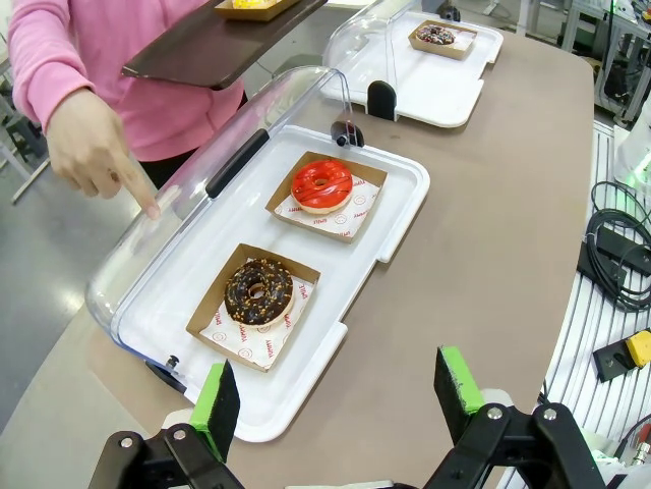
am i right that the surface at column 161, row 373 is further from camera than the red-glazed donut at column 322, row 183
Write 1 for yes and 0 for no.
0

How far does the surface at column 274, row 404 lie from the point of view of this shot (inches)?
I'd estimate 16.0 in.

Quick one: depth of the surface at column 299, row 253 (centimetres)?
Depth: 51.3 cm.

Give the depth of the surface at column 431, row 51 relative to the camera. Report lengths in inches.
About 29.2 in.

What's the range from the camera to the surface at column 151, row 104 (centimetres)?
I'd say 59.9 cm.

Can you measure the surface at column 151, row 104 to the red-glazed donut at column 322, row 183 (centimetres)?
Roughly 37.2 cm in a straight line.

